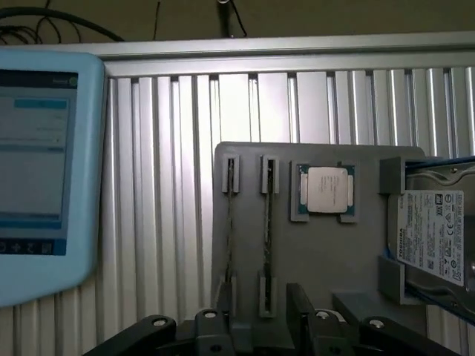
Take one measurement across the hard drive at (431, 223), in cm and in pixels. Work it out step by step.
True span ≈ 10.9 cm
Edges: (431, 161), (431, 302)
Span in the image = 302 - 161 = 141 px
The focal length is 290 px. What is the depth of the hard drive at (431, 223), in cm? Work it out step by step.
Depth = focal length · true span / span in the image = 290 · 10.9 / 141 = 22.4 cm
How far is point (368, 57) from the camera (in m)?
0.300
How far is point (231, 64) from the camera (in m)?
0.298
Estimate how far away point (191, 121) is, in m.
0.295
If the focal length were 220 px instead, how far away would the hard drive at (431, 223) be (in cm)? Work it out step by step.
Depth = focal length · true span / span in the image = 220 · 10.9 / 141 = 17.0 cm
